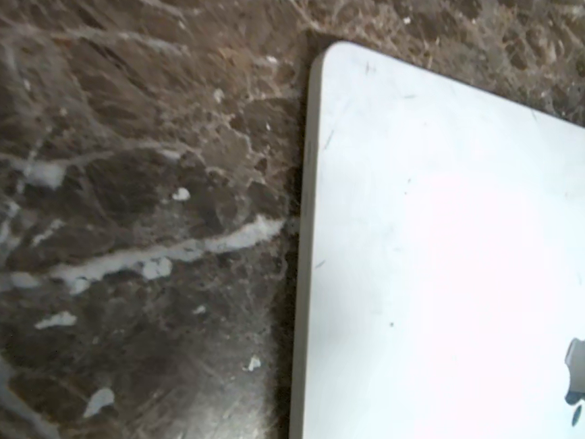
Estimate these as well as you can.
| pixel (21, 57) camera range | 115 millimetres |
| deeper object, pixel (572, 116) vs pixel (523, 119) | pixel (572, 116) |
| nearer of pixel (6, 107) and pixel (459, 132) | pixel (6, 107) |
